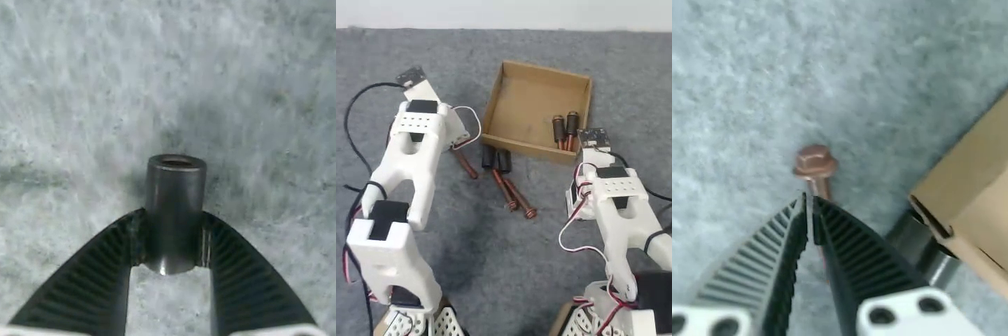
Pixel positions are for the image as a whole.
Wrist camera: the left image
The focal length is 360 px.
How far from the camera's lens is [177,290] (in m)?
0.14

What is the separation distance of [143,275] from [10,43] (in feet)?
0.31

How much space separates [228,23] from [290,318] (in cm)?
8.3

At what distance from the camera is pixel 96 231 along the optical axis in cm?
13.7

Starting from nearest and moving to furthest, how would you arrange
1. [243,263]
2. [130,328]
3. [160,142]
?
[243,263] → [160,142] → [130,328]

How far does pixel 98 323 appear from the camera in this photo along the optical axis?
8.4 cm

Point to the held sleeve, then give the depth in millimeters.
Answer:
(175, 188), 108 millimeters

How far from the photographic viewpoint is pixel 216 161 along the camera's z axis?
123mm

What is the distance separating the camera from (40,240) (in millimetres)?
140

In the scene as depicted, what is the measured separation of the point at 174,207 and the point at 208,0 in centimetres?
6.3

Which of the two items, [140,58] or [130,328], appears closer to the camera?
[140,58]

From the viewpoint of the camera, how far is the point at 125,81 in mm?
117

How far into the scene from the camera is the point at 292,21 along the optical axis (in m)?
0.11

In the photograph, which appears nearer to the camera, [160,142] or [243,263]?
[243,263]

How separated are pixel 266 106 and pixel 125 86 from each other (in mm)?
46

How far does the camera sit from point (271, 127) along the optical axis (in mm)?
117

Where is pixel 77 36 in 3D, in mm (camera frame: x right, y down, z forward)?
(-28, -41, 113)

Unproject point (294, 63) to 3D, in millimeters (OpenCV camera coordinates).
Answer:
(40, -33, 110)
